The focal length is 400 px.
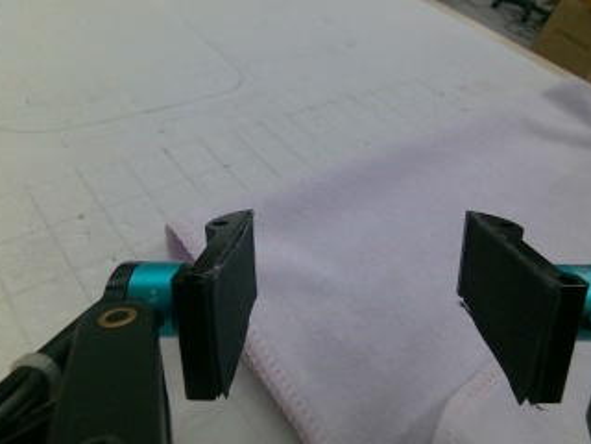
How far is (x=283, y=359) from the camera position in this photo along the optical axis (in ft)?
0.45

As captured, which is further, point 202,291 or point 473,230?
point 473,230

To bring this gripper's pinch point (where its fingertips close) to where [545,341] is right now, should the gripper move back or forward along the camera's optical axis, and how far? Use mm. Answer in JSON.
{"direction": "back", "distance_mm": 46}

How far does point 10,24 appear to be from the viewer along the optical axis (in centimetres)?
25.1

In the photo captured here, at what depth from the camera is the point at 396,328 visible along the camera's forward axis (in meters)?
0.15

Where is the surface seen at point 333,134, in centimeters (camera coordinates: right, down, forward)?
(2.3, -5.2, 23.9)

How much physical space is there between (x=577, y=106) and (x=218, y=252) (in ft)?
1.28

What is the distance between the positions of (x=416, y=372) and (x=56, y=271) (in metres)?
0.13

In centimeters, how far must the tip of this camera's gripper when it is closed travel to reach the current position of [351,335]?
5.1

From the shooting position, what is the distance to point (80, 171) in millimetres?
180

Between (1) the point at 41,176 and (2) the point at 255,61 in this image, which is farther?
(2) the point at 255,61

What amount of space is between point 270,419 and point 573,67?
114.09 inches

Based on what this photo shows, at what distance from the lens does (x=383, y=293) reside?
0.541ft

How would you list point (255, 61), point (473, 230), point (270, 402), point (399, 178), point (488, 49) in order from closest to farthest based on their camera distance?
point (473, 230) → point (270, 402) → point (399, 178) → point (255, 61) → point (488, 49)

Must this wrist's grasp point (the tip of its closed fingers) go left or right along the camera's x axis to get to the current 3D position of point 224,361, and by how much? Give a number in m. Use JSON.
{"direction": "left", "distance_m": 0.030}

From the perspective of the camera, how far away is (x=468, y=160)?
0.25 metres

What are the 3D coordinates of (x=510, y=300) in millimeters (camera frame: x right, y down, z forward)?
(43, 16, 77)

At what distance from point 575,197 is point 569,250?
0.190 ft

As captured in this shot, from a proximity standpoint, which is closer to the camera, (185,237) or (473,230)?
(473,230)

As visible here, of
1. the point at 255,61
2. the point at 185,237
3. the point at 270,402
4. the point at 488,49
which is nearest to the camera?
the point at 270,402

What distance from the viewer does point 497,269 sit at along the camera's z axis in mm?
83

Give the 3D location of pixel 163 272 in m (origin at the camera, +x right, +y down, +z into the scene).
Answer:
(-0.026, 0.010, 0.080)

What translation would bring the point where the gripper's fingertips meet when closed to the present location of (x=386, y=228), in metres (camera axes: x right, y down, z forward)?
(0.028, -0.004, 0.079)

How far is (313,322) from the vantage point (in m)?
0.15

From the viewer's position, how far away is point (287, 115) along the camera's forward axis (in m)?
0.24

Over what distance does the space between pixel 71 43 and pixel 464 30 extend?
38.9cm
